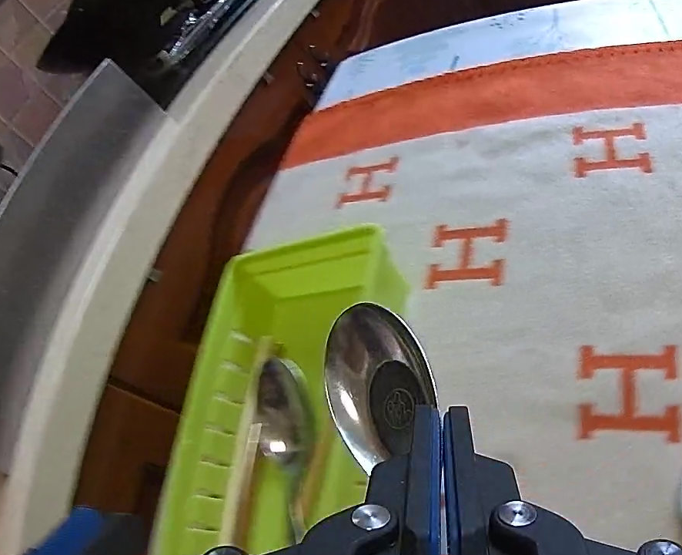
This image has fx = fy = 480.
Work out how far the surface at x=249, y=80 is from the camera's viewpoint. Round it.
44 cm

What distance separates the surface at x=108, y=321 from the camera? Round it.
33 cm

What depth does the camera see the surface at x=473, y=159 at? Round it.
30 cm

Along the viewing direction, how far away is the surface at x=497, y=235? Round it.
26 cm

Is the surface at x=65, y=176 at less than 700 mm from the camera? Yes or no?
yes

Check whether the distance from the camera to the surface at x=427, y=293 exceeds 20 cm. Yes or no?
yes

